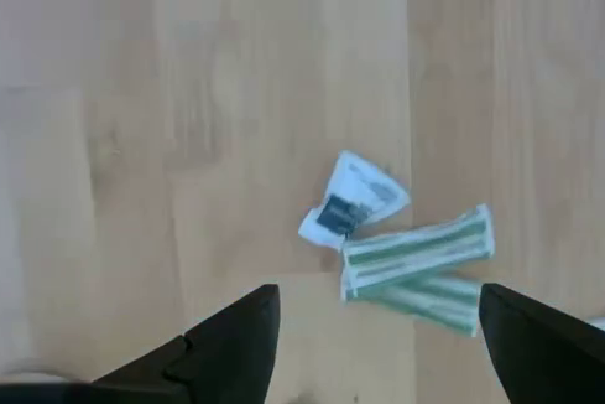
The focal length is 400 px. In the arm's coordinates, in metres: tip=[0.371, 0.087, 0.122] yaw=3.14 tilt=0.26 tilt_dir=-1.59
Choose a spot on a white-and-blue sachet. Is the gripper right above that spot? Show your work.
White-and-blue sachet: at (350, 206)
Where the gripper would land: (358, 241)
Offset right in the image ~ -0.005 m
Offset up in the image ~ 0.020 m
Image right, in the arm's axes = (cos(yaw), sin(yaw)) = (cos(3.14), sin(3.14)) = (-1.000, 0.002)
Image up, in the arm's axes = (-sin(yaw), cos(yaw)) = (-0.002, -1.000)
Move = offset right * image right + offset up * image up = -0.005 * (-1.000, 0.002) + 0.020 * (-0.002, -1.000) = (0.005, -0.020) m
Goal = tip + move = (0.371, 0.087) + (0.005, -0.020) = (0.376, 0.067) m
Distance to move = sqrt(0.005**2 + (-0.020)**2) = 0.021 m
Lined up (within 0.02 m)? 0.021 >= 0.02, so no
